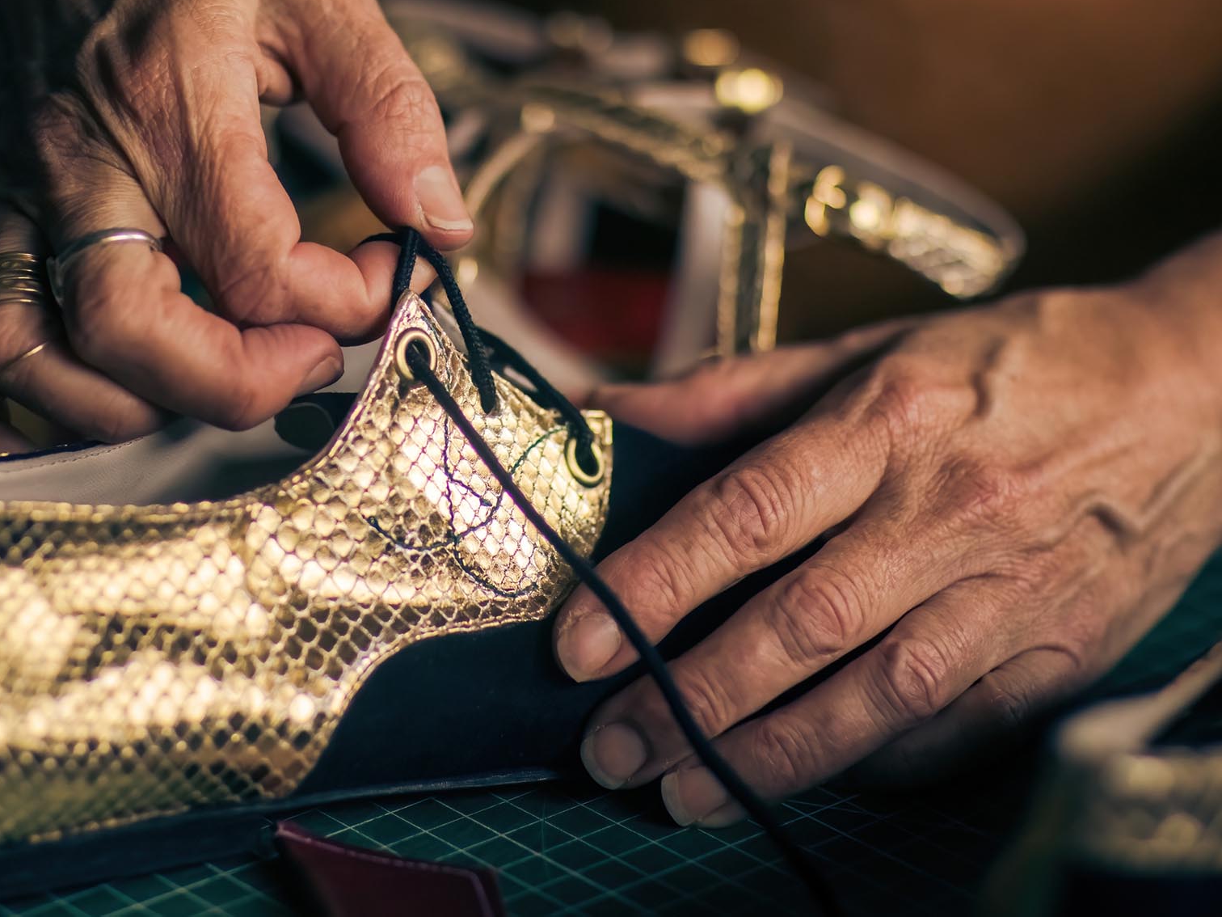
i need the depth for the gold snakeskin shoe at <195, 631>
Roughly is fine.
About 0.34 meters.
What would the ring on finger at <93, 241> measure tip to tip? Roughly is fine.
About 0.02 meters.
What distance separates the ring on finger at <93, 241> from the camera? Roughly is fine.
About 0.36 meters.
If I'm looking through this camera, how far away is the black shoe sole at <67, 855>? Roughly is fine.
About 0.34 meters.
